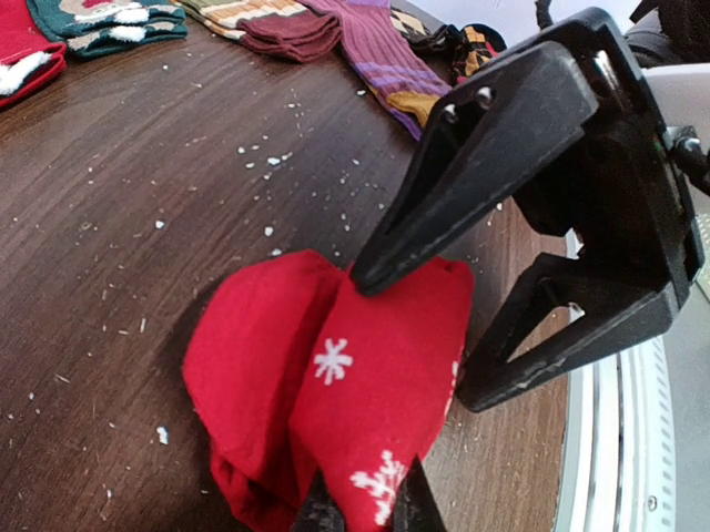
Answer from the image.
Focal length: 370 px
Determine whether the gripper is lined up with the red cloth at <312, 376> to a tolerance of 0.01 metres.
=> no
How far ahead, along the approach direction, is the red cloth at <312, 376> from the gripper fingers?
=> about 0.6 centimetres
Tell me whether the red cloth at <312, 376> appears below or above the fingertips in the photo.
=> above
